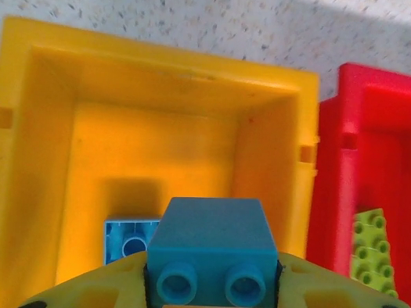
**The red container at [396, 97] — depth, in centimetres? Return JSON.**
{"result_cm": 14.1}

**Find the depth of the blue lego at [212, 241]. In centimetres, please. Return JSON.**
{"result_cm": 7.7}

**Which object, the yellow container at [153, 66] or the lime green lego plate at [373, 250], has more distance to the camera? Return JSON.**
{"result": "lime green lego plate"}

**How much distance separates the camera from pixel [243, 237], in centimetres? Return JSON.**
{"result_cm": 7.9}

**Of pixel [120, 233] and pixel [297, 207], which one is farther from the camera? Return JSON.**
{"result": "pixel [120, 233]"}

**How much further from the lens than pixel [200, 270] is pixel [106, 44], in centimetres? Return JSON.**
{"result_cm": 3.4}

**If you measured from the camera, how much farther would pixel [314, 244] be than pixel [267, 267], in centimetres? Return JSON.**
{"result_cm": 6.3}

